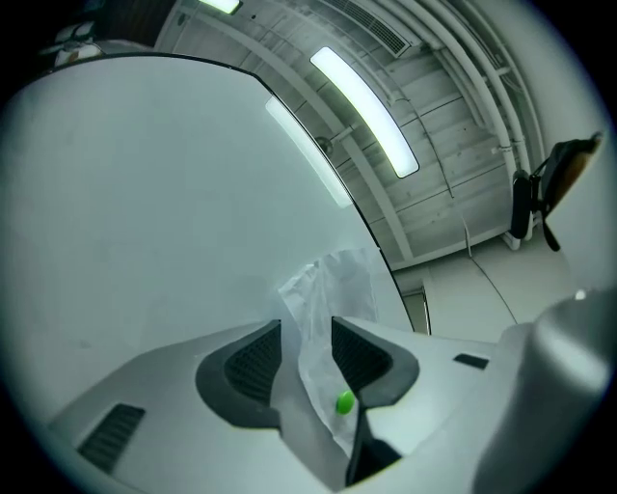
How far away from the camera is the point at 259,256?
0.388 feet

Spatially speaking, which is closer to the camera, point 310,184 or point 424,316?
point 310,184

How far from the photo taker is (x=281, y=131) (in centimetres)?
22.5

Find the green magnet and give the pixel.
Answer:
[344, 402]

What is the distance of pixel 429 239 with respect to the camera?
1427 mm

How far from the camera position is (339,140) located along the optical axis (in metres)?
1.030

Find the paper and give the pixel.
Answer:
[332, 288]

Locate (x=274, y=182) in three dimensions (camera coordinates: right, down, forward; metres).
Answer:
(-0.040, -0.077, 0.164)

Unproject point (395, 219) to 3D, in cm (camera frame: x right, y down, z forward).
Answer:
(86.4, -26.9, 129.3)

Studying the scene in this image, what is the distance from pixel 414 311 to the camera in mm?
1434

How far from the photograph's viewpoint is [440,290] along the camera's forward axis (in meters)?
1.123

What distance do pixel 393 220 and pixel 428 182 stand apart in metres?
0.528

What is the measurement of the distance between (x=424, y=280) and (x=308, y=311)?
5.949 feet

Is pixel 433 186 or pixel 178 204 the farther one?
pixel 433 186

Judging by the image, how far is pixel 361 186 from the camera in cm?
141.5

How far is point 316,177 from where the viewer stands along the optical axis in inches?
10.19

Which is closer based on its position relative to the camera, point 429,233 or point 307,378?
point 307,378

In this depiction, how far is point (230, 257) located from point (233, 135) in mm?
150

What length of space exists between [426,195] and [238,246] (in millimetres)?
1739
